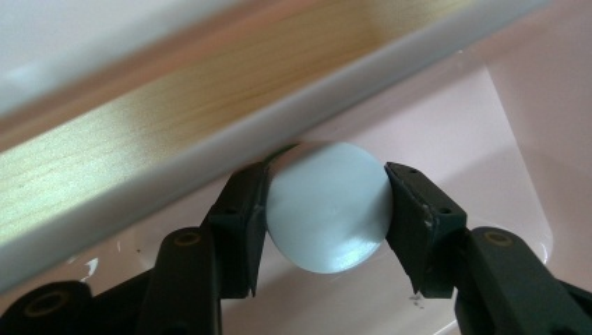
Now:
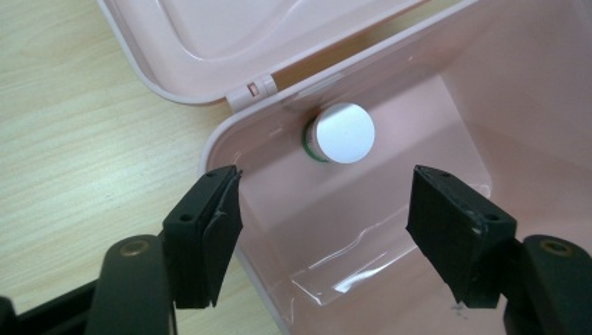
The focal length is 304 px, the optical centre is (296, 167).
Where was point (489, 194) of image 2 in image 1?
[546, 255]
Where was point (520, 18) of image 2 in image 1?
out of view
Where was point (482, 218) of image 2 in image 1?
on the gripper
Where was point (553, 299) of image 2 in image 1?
on the gripper
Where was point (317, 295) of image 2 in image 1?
out of view
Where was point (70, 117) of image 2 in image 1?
out of view
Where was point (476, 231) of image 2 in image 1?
on the gripper
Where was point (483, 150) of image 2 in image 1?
[547, 191]
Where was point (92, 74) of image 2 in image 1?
out of view
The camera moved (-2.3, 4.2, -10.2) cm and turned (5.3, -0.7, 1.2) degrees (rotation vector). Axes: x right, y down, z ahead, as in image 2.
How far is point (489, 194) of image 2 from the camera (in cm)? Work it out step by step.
Match in image 1: (546, 255)
Lens distortion: small
With the camera's turn undone = (546, 255) rotated by (-5.3, 0.7, -1.2) degrees = (562, 282)
Disparity in y = 282 − 194 = 88 px
Pixels from centre = 282 − 167 = 115 px
Depth = (focal length × move down − pixels from centre × move ahead) / disparity = (304 × 4.2 − 115 × (-10.2)) / 88 = (1276.8 − (-1173)) / 88 = 2449.8 / 88 = 27.8 cm
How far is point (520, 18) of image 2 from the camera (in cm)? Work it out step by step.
Match in image 1: out of view, so can't triangulate
Estimated depth ≈ 19.1 cm
